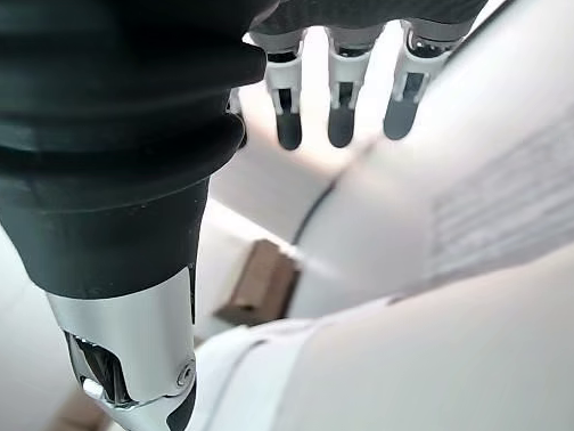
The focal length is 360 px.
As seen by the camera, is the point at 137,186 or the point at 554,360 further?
the point at 554,360

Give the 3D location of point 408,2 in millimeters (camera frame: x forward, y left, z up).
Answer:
(96, -31, 55)

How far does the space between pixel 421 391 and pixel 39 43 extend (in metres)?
0.380

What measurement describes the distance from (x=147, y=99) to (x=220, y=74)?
0.045 ft

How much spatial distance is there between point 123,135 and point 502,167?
44.38 inches

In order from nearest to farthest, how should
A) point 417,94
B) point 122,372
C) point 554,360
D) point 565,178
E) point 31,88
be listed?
point 31,88
point 122,372
point 417,94
point 554,360
point 565,178

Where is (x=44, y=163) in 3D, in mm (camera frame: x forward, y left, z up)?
(58, 38, 8)

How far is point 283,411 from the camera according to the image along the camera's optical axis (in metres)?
0.490

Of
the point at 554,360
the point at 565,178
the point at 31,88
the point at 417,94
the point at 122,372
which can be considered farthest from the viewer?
the point at 565,178

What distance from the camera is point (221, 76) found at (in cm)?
6.4

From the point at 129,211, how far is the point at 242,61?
0.035 meters

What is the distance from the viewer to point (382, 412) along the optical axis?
35.5 centimetres

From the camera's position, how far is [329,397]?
426 mm

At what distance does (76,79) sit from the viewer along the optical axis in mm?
52

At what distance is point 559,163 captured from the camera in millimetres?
850

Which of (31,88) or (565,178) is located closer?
(31,88)

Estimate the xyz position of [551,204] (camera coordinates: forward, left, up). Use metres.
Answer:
(0.811, -0.593, 0.023)

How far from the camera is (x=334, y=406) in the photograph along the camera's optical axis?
411 mm

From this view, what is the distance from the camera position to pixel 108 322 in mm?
80

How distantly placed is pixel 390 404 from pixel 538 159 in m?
0.832

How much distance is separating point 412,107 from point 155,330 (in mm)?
149

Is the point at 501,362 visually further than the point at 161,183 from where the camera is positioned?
Yes

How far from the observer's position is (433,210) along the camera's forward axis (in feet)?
3.753
